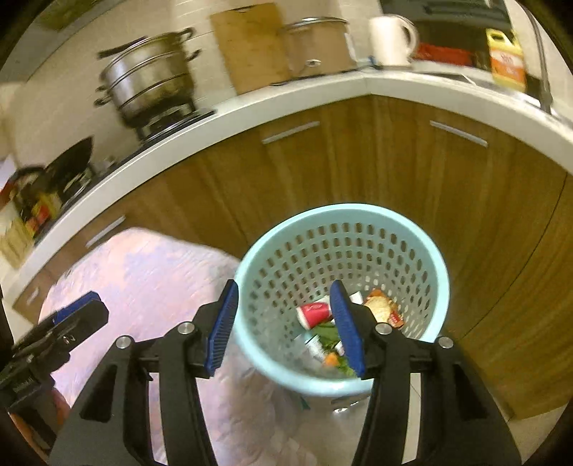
(1) how far is point (317, 72) from point (381, 128) in real life
Solution: 317 millimetres
(2) Farther one, point (410, 179) or point (294, 274)?
Solution: point (410, 179)
(3) Please report the distance between the lens and point (317, 72).
Solution: 606 millimetres
(4) What's the distance from my viewpoint to point (413, 288)?
Solution: 282 millimetres
(5) Is point (140, 219) or point (381, 128) the nearer one?
Solution: point (140, 219)
(6) Less than 300 millimetres from the camera: is that where point (326, 267) is? Return a boolean.
Solution: false
(7) How much is the distance from point (294, 274) to point (140, 219)?
Solution: 370 millimetres
